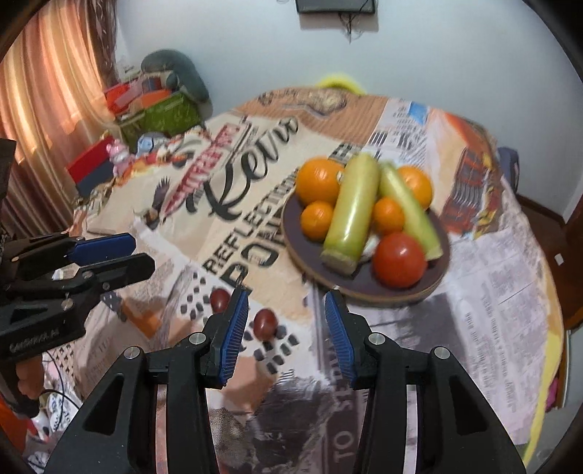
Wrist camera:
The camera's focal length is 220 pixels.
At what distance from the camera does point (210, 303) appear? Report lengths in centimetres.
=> 19.6
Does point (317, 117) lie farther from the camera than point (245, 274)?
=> Yep
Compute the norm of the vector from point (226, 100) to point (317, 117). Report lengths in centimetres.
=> 120.5
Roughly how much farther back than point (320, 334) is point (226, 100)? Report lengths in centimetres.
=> 111.6
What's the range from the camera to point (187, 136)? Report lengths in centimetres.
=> 37.4
